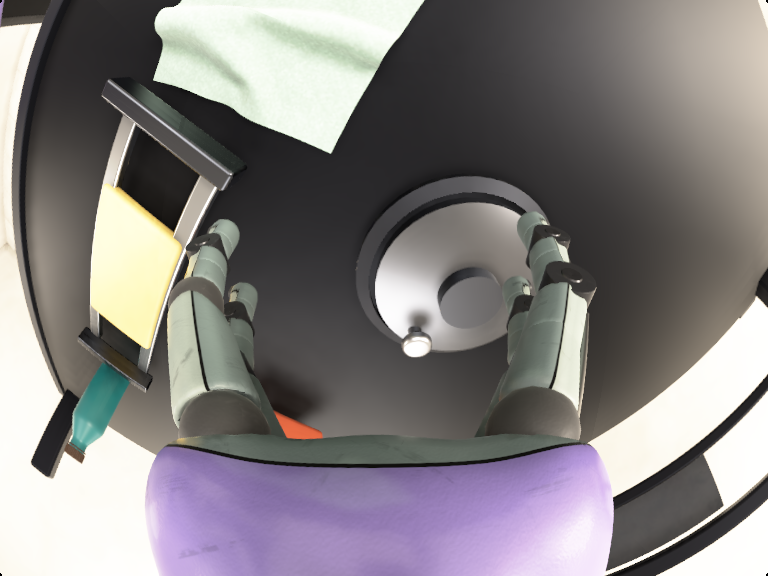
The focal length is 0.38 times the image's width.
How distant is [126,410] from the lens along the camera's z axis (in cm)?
41.9

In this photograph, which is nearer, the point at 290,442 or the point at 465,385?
the point at 290,442

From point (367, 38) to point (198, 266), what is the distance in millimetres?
145

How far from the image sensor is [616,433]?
91.0cm

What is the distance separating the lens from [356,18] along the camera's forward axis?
0.117 m

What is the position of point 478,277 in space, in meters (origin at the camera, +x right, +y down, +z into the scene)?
(0.064, -0.007, 0.187)

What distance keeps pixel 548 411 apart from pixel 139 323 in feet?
1.136

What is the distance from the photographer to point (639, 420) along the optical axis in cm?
85.0

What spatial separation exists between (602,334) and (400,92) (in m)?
0.348

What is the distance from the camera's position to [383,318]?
23.1 centimetres

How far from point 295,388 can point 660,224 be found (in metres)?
0.455

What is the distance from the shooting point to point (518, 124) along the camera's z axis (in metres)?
0.159

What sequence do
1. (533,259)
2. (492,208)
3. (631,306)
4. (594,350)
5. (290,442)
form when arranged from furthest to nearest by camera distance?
(594,350) > (631,306) > (492,208) > (533,259) > (290,442)

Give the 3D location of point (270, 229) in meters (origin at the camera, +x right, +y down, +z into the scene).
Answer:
(-0.086, -0.044, 0.203)

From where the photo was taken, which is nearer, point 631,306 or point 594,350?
point 631,306

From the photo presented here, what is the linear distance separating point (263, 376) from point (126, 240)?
21.2 centimetres

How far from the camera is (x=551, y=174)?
17.9cm

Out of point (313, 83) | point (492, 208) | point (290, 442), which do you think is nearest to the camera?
point (290, 442)

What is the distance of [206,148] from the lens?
13.3 centimetres

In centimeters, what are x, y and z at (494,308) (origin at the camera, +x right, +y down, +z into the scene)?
(8.3, 1.5, 20.4)

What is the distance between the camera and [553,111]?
0.151m

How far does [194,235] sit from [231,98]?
4.13 inches

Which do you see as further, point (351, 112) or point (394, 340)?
point (394, 340)
